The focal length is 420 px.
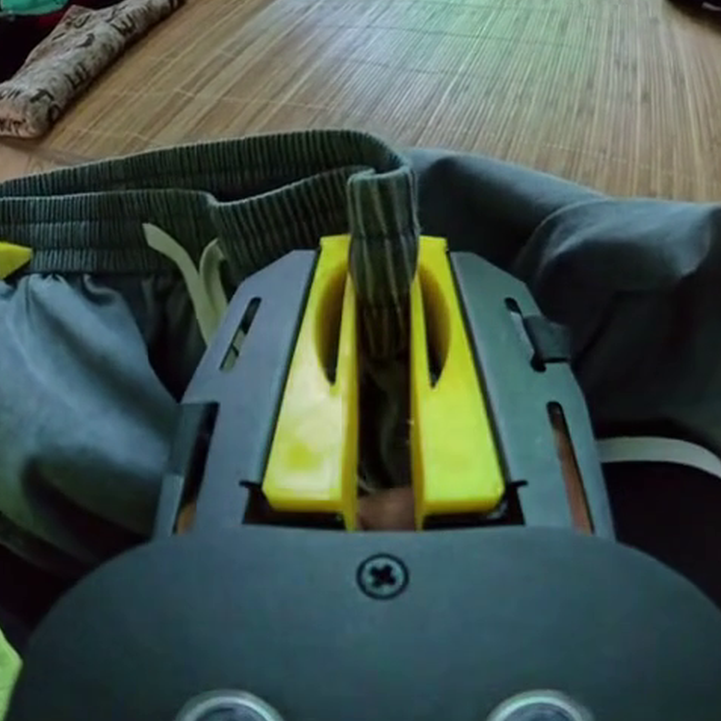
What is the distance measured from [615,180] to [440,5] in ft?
1.08

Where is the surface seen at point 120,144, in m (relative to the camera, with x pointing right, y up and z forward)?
(-0.278, 0.225, 0.395)

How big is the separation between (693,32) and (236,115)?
0.52 metres

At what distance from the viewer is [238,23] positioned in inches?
17.80

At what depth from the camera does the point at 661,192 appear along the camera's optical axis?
0.23 m

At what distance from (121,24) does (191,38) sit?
5.74 inches

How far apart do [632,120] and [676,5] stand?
27.6 cm

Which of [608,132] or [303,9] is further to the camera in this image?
[303,9]

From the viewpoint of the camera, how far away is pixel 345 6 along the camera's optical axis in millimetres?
412

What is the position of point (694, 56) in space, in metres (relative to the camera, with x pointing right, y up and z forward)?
(0.342, 0.287, 0.268)

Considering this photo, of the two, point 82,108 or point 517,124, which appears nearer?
point 517,124

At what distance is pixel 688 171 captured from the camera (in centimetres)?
23.6

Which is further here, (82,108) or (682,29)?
(82,108)

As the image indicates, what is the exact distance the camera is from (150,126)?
0.39 m

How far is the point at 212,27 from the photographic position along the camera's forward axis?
46.5 centimetres

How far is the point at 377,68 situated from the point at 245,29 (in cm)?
24.7

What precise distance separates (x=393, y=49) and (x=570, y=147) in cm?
22.4

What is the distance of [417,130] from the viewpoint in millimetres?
305

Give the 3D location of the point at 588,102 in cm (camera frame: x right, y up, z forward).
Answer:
(19.5, 21.1, 28.1)

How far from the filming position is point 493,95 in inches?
11.98

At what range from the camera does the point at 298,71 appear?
374 millimetres
